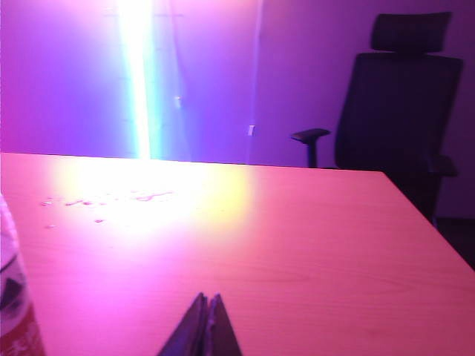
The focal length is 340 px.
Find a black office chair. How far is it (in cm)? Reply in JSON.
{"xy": [400, 104], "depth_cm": 134.4}
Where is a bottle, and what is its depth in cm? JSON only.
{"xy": [15, 297], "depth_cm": 19.9}
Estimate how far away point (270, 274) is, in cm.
39.7
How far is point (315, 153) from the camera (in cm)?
156.5
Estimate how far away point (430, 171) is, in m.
1.233
